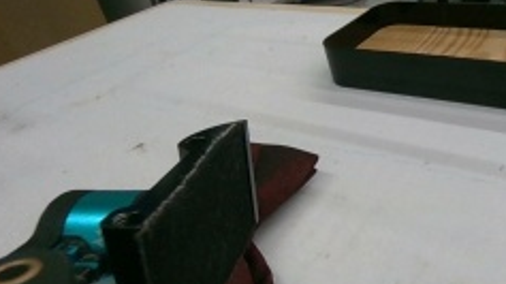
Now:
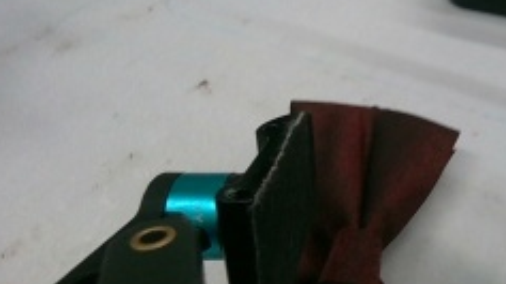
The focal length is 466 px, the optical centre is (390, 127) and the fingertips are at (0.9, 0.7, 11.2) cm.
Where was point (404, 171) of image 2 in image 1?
[275, 176]
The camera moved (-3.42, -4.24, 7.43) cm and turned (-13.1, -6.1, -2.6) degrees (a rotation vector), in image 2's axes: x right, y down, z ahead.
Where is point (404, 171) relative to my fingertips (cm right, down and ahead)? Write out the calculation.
Match in image 1: (275, 176)
Lens distortion: small
With the camera's turn undone = (275, 176) rotated by (13.1, 6.1, 2.6) degrees = (327, 65)
Disparity in y = 65 - 171 = -106 px
Pixels from centre = 65 - 127 = -62 px
Depth = (focal length · move down - pixels from centre · move ahead) / disparity = (466 · (-4.24) - (-62) · 7.43) / (-106) = (-1975.84 - (-460.66)) / (-106) = -1515.18 / (-106) = 14.3 cm
Right of the camera = (x - centre x) · depth / focal length = (404 - 390) · 14.3 / 466 = 0.4 cm
Down from the camera = (y - centre y) · depth / focal length = (171 - 127) · 14.3 / 466 = 1.4 cm
Offset = (right, down, depth) - fingertips = (0.4, 1.4, 14.3) - (0.9, 0.7, 11.2) = (-0.5, 0.7, 3.1) cm
Would closing now pinch that exact spot? no
